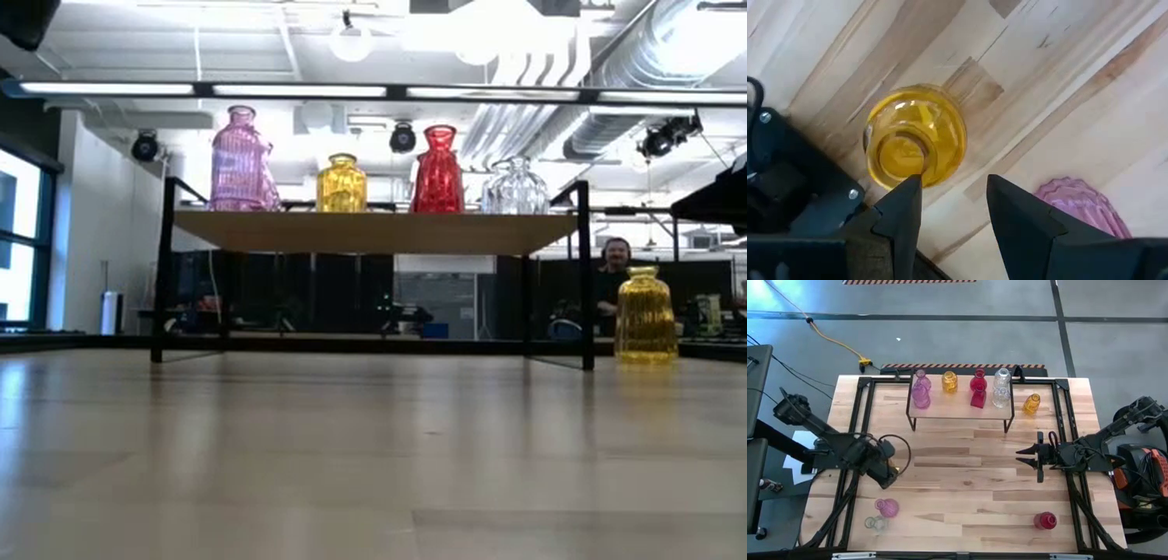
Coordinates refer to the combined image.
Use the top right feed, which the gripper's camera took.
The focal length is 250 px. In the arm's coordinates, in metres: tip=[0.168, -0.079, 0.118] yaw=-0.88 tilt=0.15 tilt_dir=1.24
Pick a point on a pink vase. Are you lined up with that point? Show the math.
Pink vase: pixel (1082, 206)
Spot straight below the gripper: (957, 154)
Error right in the picture ~ 0.107 m
Error up in the picture ~ -0.060 m
Picture right, in the arm's axes = (cos(yaw), sin(yaw)) = (cos(-0.88), sin(-0.88)) = (0.637, -0.771)
Picture up, in the arm's axes = (-sin(yaw), cos(yaw)) = (0.771, 0.637)
Move = error right * picture right + error up * picture up = 0.107 * (0.637, -0.771) + (-0.060) * (0.771, 0.637) = (0.022, -0.121) m
New position = tip + move = (0.168, -0.079) + (0.022, -0.121) = (0.190, -0.200) m
Length of the move = sqrt(0.022**2 + (-0.121)**2) = 0.123 m
Lined up (within 0.02 m)? 0.123 >= 0.02, so no
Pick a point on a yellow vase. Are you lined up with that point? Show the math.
Yellow vase: pixel (915, 143)
Spot straight below the gripper: (957, 154)
Error right in the picture ~ -0.025 m
Error up in the picture ~ 0.009 m
Picture right, in the arm's axes = (cos(yaw), sin(yaw)) = (cos(-0.88), sin(-0.88)) = (0.637, -0.771)
Picture up, in the arm's axes = (-sin(yaw), cos(yaw)) = (0.771, 0.637)
Move = error right * picture right + error up * picture up = -0.025 * (0.637, -0.771) + 0.009 * (0.771, 0.637) = (-0.009, 0.025) m
New position = tip + move = (0.168, -0.079) + (-0.009, 0.025) = (0.159, -0.054) m
Length of the move = sqrt((-0.009)**2 + 0.025**2) = 0.027 m
Lined up (within 0.02 m)? 0.027 >= 0.02, so no
